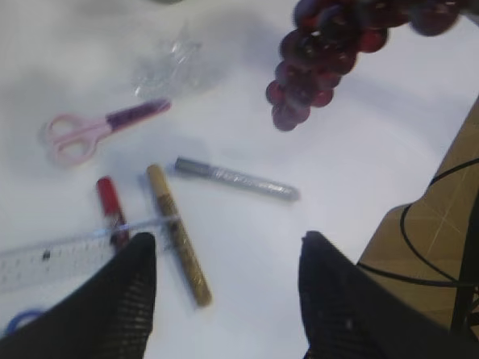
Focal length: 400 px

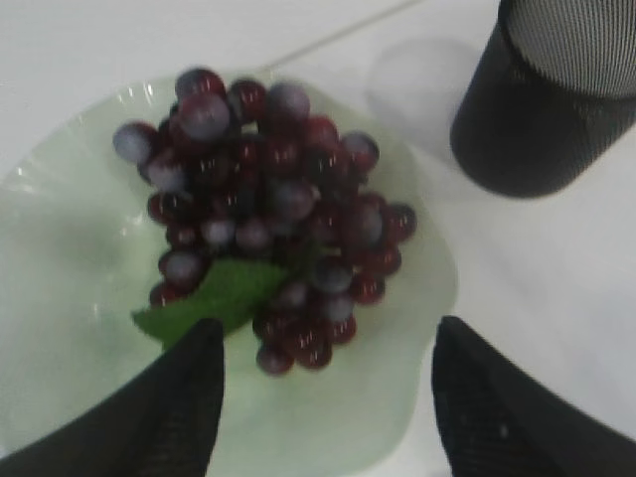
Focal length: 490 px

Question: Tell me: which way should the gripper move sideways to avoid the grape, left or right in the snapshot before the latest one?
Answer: Left.

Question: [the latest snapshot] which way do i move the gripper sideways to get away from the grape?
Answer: Right.

